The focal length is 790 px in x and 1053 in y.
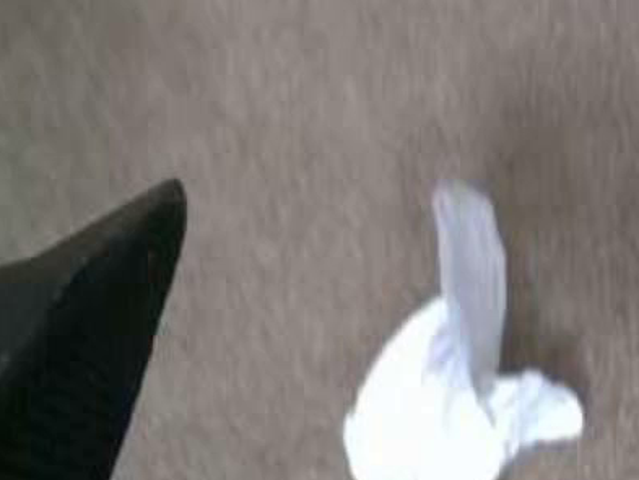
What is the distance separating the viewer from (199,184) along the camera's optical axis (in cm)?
27.8

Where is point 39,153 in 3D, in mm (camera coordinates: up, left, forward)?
(23, 94, 293)

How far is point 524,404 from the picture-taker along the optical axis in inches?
9.56

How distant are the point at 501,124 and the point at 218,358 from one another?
111 mm

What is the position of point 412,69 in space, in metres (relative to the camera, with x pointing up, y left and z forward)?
(0.042, -0.031, 0.257)

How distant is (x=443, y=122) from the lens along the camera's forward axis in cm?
25.5

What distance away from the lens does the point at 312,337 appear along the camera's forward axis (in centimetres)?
26.4

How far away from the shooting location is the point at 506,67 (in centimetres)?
25.2

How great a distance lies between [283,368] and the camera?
0.268 m

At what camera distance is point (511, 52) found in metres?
0.251

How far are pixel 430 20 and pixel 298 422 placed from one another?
108 millimetres

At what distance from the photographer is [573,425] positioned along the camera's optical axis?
0.796 feet

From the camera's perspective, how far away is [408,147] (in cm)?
25.6

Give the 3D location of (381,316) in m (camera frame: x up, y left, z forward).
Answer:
(-0.018, -0.021, 0.258)
